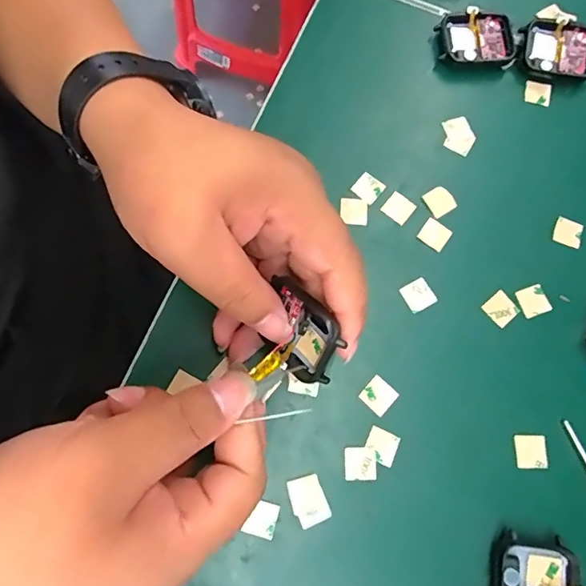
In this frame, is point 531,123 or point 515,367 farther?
point 531,123

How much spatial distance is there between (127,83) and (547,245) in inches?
9.42

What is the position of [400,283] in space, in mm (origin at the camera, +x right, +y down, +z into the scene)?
(59, -6, 263)

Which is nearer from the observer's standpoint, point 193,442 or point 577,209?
point 193,442

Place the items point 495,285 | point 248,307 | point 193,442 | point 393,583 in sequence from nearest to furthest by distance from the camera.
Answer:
1. point 193,442
2. point 248,307
3. point 393,583
4. point 495,285

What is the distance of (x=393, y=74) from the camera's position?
0.951 feet

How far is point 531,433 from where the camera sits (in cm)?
25.0

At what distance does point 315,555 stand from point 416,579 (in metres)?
0.049

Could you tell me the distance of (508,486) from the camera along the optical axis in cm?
24.5

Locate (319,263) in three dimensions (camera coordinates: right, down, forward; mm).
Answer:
(11, -13, 196)

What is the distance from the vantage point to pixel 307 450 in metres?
0.244

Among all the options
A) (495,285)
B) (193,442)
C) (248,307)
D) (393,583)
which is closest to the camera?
(193,442)

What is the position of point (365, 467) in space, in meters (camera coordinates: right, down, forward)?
(0.036, 0.086, 0.243)

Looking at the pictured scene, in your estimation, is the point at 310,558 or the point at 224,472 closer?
the point at 224,472

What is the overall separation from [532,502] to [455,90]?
23.5cm

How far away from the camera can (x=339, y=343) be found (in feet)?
0.665

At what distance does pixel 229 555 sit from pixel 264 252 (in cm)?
14.5

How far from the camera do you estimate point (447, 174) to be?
0.276 m

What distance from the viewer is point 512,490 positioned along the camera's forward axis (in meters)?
0.244

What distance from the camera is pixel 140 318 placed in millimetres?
376

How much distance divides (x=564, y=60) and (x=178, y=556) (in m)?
0.335

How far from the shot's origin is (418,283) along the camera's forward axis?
10.35 inches

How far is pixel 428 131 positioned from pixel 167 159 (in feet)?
0.546
